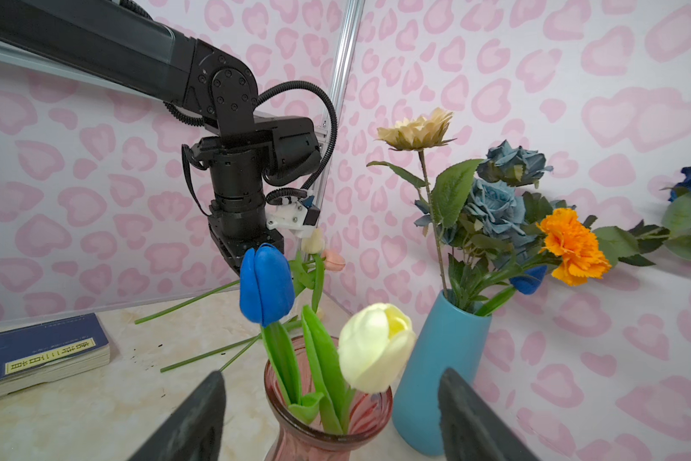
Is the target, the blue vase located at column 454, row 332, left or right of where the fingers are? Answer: Right
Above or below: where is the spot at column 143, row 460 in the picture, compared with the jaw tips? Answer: Below
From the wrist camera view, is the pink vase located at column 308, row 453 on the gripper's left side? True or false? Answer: True
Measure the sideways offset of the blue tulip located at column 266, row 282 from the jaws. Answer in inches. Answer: 1.3 inches to the left
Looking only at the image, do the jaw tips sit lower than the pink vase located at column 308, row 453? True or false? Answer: False
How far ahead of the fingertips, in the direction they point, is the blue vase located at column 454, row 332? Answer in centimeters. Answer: 21.7 centimeters
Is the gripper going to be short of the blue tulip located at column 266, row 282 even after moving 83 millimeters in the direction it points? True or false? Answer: False
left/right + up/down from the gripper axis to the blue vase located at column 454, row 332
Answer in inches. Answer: 6.6 inches to the right, 8.2 inches down
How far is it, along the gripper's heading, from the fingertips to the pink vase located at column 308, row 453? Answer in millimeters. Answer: 43 millimeters
